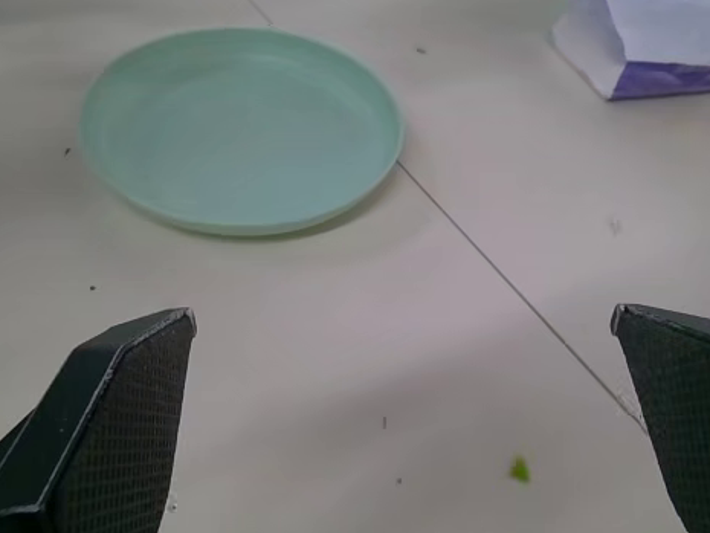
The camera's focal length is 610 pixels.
Give the pixel coordinates of the plate.
242,125
Point to the purple-and-white carton.
658,26
the depth at pixel 162,465? Give it in cm.
8.5
